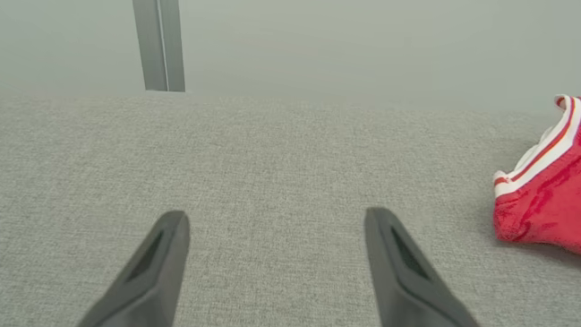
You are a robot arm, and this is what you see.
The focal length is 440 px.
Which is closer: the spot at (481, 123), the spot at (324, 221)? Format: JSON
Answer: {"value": "spot at (324, 221)"}
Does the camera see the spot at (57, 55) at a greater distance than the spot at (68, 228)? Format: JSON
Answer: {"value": true}
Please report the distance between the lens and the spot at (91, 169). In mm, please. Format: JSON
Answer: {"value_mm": 308}
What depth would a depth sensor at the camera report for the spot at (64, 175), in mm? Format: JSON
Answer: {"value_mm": 300}
